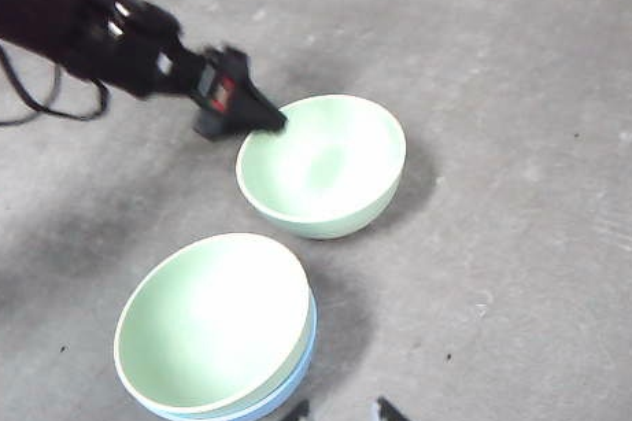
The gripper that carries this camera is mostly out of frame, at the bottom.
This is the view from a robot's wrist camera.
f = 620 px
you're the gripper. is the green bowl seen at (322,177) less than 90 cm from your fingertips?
Yep.
